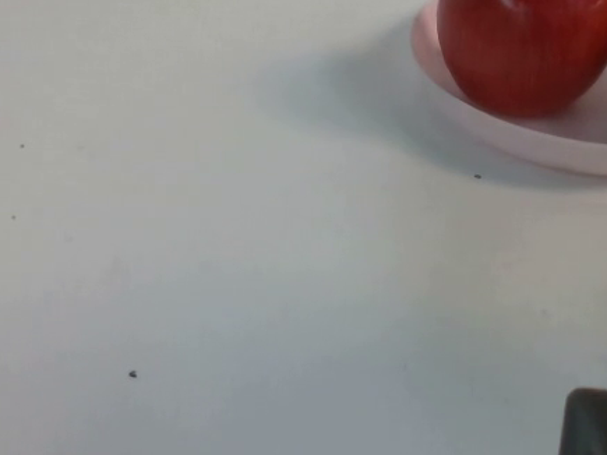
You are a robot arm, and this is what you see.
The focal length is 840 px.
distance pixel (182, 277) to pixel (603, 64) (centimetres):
20.3
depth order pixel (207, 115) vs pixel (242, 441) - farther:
pixel (207, 115)
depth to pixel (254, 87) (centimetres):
43.1
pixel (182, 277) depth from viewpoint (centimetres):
32.1
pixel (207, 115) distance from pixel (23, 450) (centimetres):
20.0
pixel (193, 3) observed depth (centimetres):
51.2
